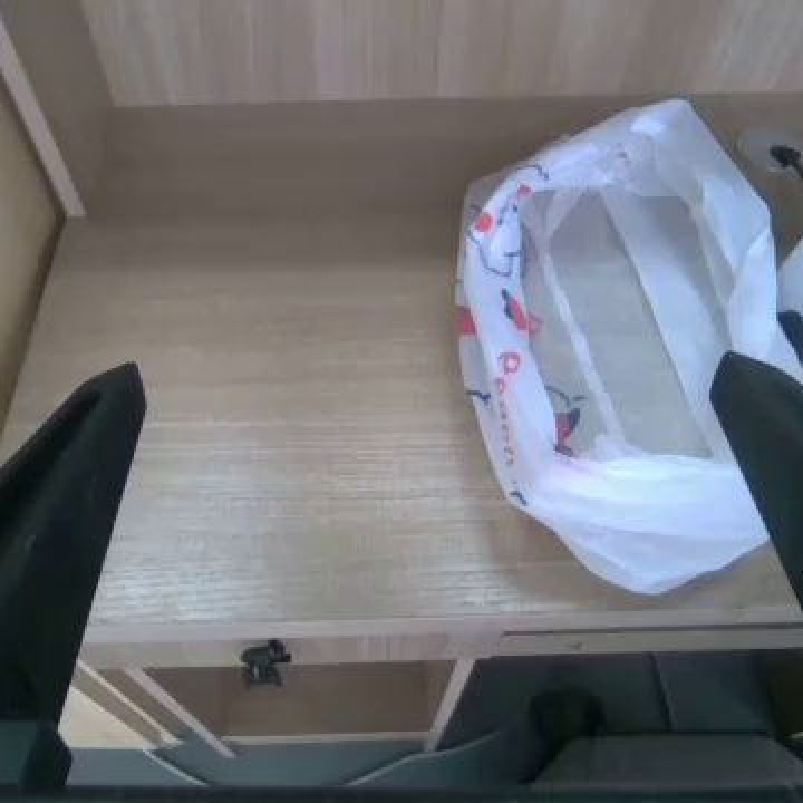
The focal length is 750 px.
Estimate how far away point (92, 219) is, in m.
0.588
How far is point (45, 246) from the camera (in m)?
0.573
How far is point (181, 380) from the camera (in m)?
0.501
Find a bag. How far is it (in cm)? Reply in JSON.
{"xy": [616, 282], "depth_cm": 54.3}
